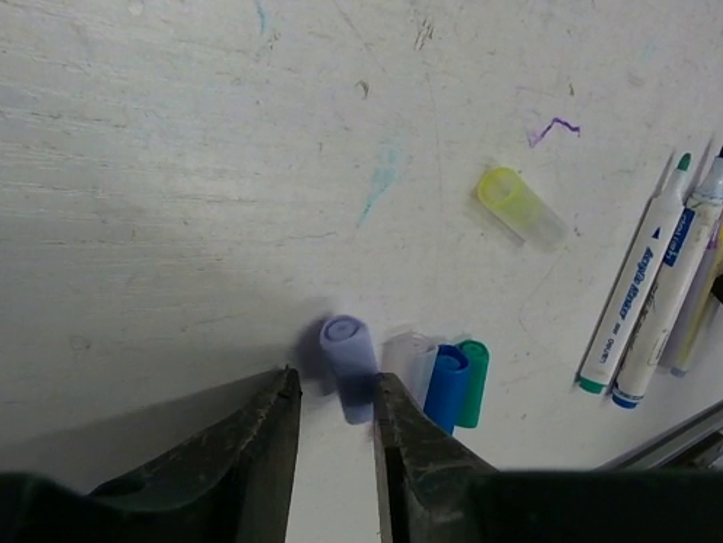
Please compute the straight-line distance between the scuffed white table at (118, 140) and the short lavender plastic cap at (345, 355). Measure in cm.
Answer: approx 7.5 cm
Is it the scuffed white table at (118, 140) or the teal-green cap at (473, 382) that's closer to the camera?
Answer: The scuffed white table is nearer.
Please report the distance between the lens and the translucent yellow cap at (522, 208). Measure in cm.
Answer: Somewhere near 16.8 cm.
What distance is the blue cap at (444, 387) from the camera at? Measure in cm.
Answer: I'd say 17.9 cm.
